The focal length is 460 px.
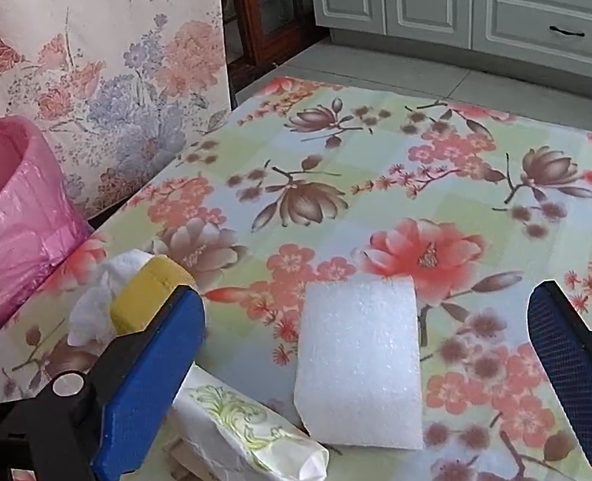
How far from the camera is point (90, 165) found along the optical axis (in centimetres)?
59.2

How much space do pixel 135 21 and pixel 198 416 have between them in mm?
567

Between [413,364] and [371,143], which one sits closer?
[413,364]

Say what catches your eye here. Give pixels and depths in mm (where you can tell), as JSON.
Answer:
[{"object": "tissue pack", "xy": [247, 445], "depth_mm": 179}, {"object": "white foam block", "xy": [358, 364], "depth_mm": 180}, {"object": "yellow sponge", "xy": [151, 283], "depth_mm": 228}, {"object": "crumpled tissue", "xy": [103, 301]}]

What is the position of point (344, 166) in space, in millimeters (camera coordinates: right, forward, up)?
(39, 367, 60)

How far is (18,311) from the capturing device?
32.2 cm

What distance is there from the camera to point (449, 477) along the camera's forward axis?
19.1 cm

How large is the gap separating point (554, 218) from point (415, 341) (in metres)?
0.173

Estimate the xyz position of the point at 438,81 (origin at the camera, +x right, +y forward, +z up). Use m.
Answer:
(0.541, 1.615, 0.608)

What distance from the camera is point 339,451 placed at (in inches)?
8.43

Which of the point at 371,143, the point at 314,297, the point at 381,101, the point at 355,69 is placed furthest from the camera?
the point at 355,69

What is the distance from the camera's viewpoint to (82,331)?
0.266 m

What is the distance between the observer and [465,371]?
0.747ft

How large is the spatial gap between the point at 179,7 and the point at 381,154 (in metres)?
0.436

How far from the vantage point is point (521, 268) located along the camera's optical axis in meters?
0.263

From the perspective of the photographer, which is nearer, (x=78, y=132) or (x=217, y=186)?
(x=217, y=186)

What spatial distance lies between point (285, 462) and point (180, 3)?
635 mm

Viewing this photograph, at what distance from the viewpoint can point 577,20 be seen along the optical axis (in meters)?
1.191
